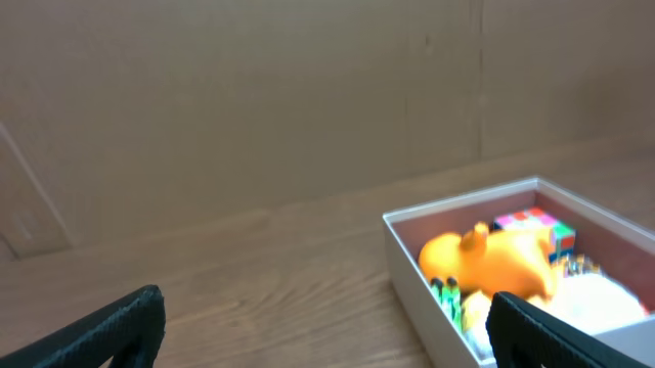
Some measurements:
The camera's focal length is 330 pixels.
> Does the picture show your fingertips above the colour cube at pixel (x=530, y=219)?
no
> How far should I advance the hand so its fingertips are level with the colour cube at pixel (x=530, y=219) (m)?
around 0.245 m
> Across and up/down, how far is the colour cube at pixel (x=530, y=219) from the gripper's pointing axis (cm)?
22.6 cm right; 12.5 cm down
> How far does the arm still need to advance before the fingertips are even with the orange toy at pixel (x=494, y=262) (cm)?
around 17.2 cm
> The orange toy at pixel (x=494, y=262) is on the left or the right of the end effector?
right
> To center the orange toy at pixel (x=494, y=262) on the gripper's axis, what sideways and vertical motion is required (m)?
0.154 m right; 0.126 m down
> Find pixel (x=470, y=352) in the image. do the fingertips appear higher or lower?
higher
